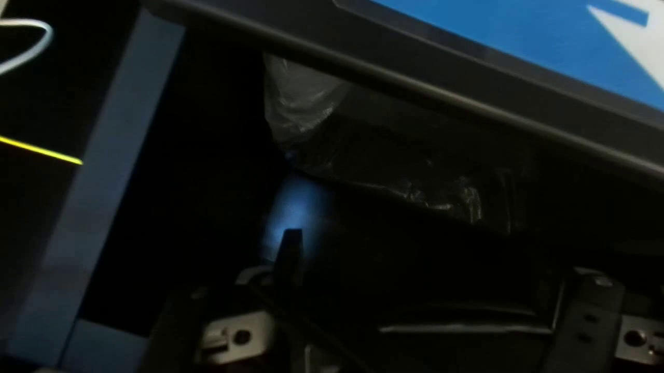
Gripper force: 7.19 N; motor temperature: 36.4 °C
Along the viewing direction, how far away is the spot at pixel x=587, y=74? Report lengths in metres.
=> 0.158 meters
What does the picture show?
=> A dim view over a robot's gripper shows clear plastic in a dark space beneath a dark-edged panel with a blue and white surface.
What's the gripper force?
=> 7.19 N
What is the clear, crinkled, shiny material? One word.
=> Plastic
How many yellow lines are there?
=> There is one yellow line.
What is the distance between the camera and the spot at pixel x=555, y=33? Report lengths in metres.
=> 0.157 meters
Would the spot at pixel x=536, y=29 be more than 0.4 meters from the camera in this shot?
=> Nope
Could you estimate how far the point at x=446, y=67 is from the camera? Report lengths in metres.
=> 0.151 meters
